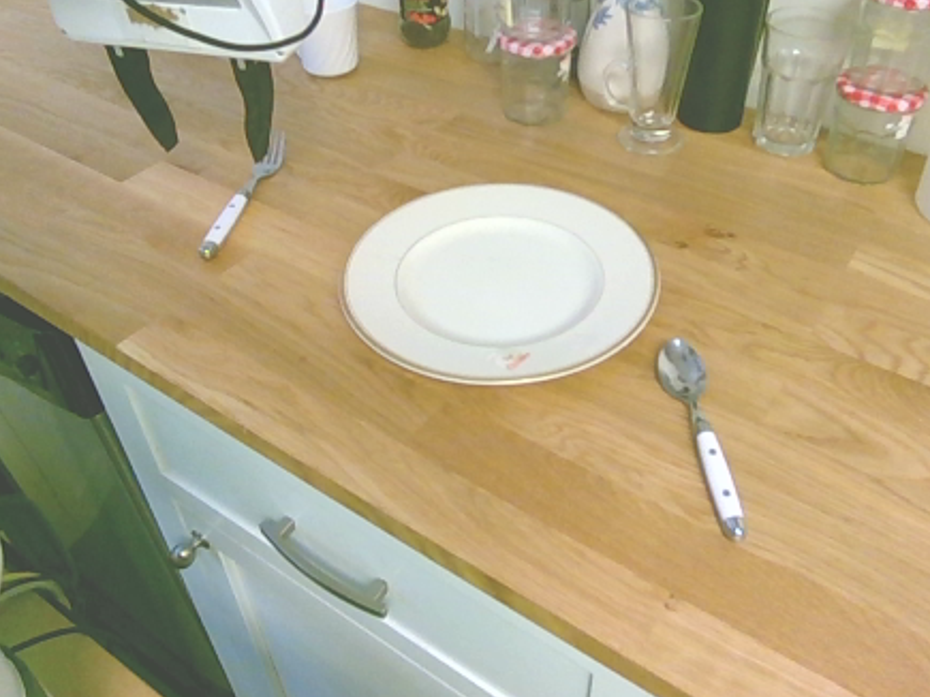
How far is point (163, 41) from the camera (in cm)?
62.1
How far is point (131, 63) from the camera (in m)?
0.653
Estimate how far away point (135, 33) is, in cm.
62.4
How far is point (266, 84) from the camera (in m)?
0.649
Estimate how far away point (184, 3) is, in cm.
59.4
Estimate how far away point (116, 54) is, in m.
0.652
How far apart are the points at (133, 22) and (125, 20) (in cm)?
0.7
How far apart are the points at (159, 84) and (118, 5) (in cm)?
7.8
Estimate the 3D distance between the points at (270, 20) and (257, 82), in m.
0.069
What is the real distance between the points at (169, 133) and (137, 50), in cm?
7.5
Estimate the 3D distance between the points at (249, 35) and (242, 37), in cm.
0.6
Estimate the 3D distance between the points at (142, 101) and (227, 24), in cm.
13.0
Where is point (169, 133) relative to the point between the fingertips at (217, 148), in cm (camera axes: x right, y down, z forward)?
-3.9, -1.3, 0.1
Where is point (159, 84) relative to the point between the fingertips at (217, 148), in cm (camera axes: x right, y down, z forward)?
-3.9, -4.9, -2.0
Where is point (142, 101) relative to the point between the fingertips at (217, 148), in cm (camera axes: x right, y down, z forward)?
-5.2, -3.4, -2.3
